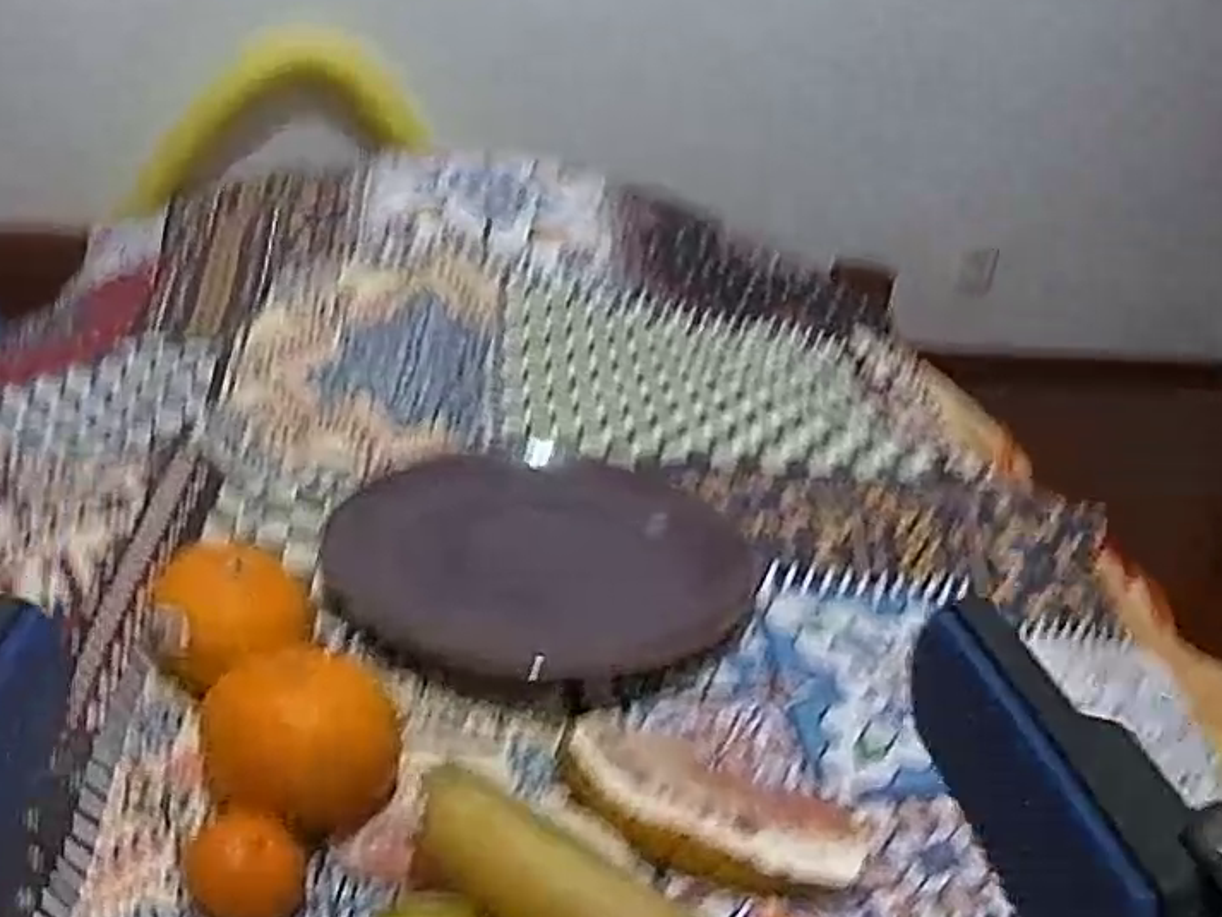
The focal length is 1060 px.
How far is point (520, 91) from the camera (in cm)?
161.9
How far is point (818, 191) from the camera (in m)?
1.753
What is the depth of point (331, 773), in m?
0.301
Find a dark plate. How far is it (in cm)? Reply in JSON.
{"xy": [515, 571], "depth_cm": 45.9}
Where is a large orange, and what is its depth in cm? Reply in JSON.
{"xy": [297, 734], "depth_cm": 30.3}
